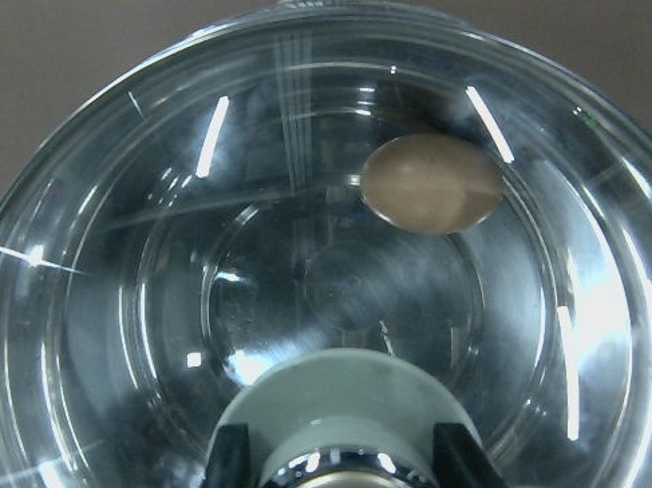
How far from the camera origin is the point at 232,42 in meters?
0.195

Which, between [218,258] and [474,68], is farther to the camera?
[218,258]

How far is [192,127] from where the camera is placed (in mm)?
222

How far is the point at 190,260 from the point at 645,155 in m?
0.185

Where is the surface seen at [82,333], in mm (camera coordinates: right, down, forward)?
(-92, 34, 231)

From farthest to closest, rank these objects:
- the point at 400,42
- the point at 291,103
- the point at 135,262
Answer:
the point at 135,262
the point at 291,103
the point at 400,42

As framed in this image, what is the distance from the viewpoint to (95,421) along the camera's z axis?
0.767 ft

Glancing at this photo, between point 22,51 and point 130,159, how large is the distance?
0.168 m

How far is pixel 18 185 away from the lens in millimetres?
190

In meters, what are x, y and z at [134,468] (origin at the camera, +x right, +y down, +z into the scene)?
(-0.076, 0.089, 0.245)

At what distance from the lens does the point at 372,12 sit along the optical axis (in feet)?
0.630

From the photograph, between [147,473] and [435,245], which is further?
[435,245]

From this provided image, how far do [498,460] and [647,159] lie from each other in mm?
156

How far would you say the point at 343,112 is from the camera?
0.798ft

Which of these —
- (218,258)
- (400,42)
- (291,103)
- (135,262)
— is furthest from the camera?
(218,258)

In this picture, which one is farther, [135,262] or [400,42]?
[135,262]

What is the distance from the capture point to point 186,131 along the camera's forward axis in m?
0.223

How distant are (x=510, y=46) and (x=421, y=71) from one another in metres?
0.032

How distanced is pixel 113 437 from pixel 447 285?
0.525 feet

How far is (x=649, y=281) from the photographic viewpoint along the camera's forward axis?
0.208 m

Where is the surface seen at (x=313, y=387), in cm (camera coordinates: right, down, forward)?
(-0.3, 3.6, 15.6)

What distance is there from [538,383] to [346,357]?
0.150 metres

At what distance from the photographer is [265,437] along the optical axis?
0.483 feet
